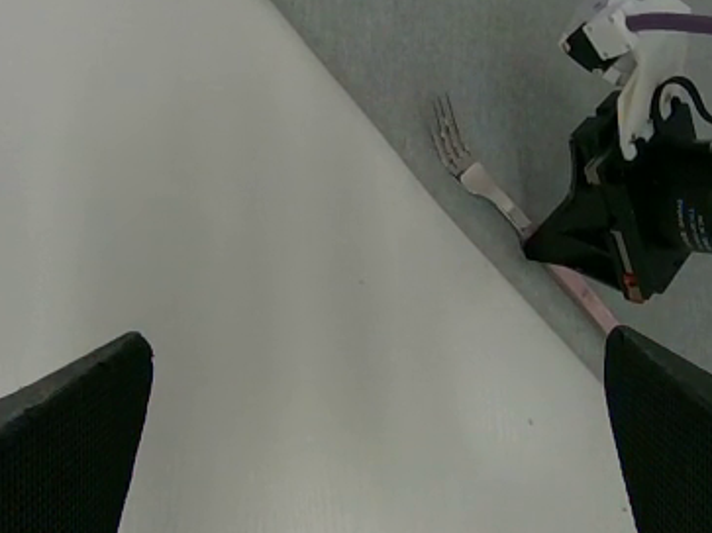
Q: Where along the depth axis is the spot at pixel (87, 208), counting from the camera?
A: Around 40.3 cm
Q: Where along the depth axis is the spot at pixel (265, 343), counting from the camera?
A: Around 42.3 cm
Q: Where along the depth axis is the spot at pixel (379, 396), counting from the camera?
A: Around 44.1 cm
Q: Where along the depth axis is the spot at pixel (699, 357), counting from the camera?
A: Around 53.1 cm
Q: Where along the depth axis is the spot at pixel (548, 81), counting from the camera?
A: Around 52.7 cm
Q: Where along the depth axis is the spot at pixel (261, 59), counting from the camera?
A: Around 45.4 cm
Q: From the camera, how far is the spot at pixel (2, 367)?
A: Around 37.5 cm
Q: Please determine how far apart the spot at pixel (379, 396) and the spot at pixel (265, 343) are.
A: Around 7.2 cm
